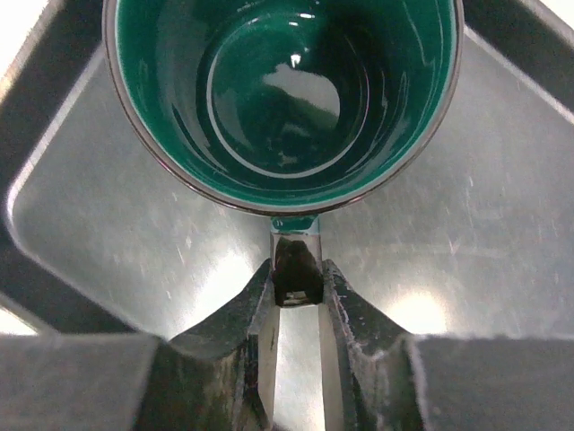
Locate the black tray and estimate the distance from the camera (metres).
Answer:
(501, 225), 0.184 metres

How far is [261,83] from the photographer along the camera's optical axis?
154mm

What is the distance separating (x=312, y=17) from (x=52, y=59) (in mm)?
112

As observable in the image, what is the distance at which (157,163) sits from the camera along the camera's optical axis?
0.612ft

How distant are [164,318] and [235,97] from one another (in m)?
0.116

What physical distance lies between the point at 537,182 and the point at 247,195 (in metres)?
0.156

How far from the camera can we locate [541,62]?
0.166 meters

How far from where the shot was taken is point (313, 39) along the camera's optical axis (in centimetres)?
15.0

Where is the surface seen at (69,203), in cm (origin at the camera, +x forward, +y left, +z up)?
(19.1, 10.5, 0.6)

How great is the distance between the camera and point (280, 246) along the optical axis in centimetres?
12.0

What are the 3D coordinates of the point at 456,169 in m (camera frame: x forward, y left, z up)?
(0.182, -0.081, 0.022)

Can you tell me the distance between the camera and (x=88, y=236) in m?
0.193

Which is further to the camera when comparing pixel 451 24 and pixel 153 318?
pixel 153 318

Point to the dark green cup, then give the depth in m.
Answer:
(281,100), 0.156 m

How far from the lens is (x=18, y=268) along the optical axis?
0.189 m

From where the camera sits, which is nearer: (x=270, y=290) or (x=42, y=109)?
(x=270, y=290)

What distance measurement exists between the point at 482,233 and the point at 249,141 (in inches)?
4.74

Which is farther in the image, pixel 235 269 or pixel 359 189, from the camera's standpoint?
pixel 235 269

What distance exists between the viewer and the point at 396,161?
0.305ft
